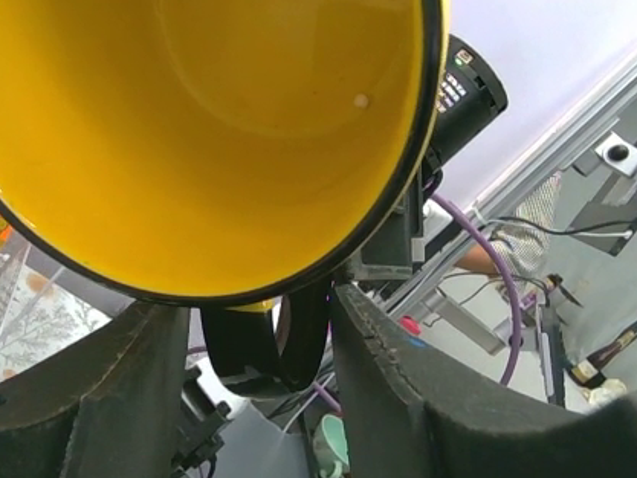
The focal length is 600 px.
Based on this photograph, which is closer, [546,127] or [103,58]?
[103,58]

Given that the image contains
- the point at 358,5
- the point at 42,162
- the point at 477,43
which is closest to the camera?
the point at 42,162

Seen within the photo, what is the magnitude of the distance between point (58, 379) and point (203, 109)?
3.20 inches

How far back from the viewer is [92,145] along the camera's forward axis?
121 millimetres

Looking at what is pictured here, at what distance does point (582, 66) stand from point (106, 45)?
0.822 metres

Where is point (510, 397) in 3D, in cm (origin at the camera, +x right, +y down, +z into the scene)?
(2.4, 2.0, 7.9)

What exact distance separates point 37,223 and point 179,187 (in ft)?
0.103

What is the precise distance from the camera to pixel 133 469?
84 millimetres

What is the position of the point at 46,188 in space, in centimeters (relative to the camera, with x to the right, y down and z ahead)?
(-5.2, -1.0, 11.0)

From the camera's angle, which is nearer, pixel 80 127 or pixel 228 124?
pixel 80 127

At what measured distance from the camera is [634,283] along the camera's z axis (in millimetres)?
3032

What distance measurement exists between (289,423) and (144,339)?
35.50 inches

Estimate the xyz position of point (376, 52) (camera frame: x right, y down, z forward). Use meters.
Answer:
(0.013, -0.042, 0.134)

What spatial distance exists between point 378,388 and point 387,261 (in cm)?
11.8

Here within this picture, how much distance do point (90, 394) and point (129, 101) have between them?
0.254ft

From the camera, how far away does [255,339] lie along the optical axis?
11.4 cm

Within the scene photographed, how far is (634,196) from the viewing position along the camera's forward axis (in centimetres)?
77.8

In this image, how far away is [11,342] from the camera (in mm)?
651

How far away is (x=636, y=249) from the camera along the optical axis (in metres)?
3.111

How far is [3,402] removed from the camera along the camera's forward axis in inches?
2.67

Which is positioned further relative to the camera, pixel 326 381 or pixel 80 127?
pixel 326 381

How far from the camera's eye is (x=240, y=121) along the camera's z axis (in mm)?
143

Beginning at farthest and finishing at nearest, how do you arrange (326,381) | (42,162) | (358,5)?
(326,381)
(358,5)
(42,162)
